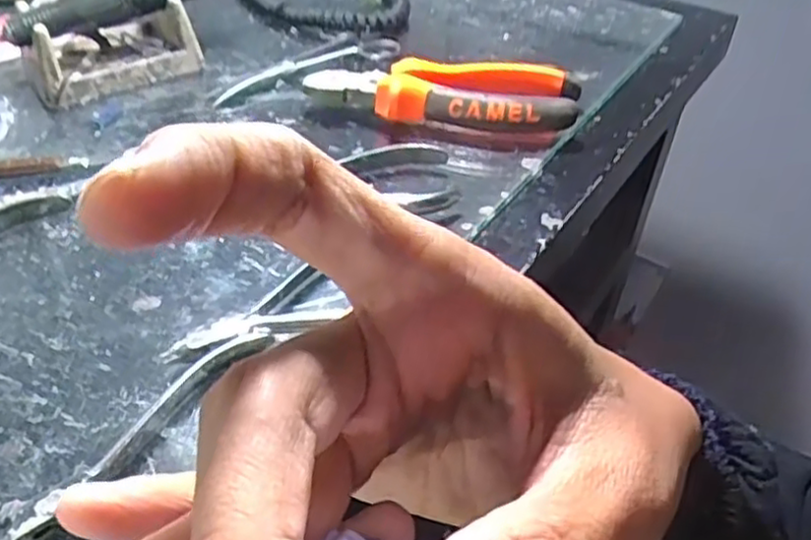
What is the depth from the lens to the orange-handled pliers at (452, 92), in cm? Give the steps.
Edge pixels: (301, 86), (577, 102)
Physical size across the line of sight: about 15.8 cm
Size in the image = sqrt((577 - 301)^2 + (102 - 86)^2) = 276 px
Focal length: about 730 px
Distance from the camera = focal length * physical size / size in the image = 730 * 15.8 / 276 = 41.8 cm
